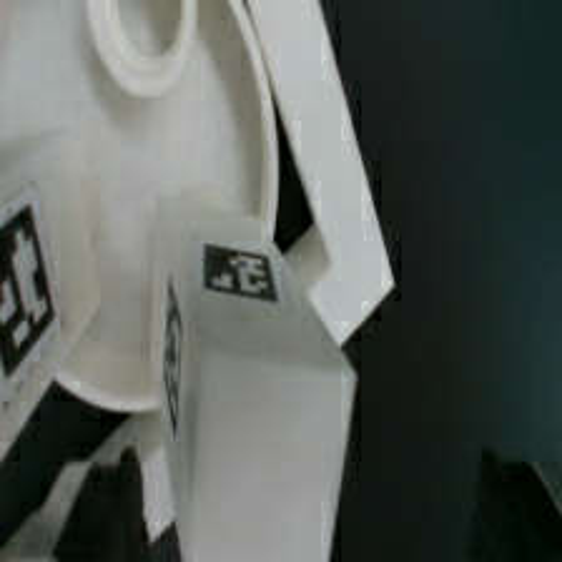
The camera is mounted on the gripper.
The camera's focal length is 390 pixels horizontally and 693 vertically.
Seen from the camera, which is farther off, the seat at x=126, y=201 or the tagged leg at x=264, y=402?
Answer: The seat
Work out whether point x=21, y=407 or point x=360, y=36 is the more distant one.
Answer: Point x=360, y=36
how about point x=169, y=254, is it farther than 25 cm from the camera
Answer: No
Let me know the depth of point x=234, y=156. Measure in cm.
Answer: Approx. 15.6 cm
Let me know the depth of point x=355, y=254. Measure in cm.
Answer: Approx. 15.2 cm
